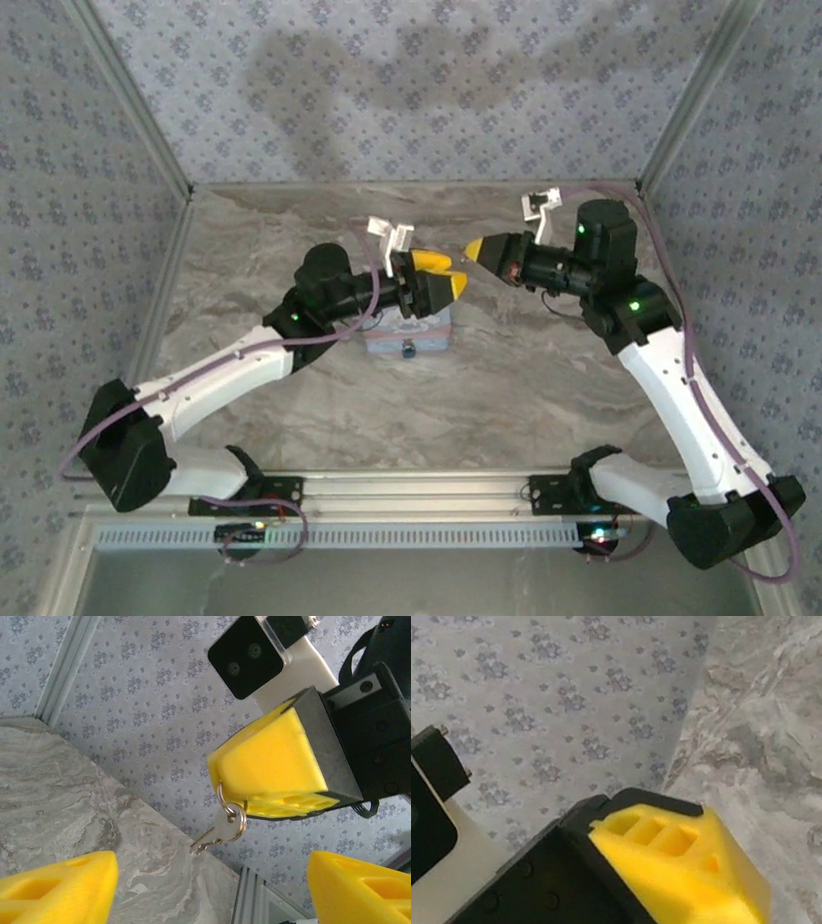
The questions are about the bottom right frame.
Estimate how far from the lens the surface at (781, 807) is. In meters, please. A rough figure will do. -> 0.59 m.
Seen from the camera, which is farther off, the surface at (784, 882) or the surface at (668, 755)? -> The surface at (668, 755).
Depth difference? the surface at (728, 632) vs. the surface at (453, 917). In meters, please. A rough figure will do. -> 0.62 m.
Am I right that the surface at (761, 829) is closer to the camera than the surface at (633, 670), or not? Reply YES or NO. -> YES.
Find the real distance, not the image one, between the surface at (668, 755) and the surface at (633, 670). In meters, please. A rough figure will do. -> 0.15 m.
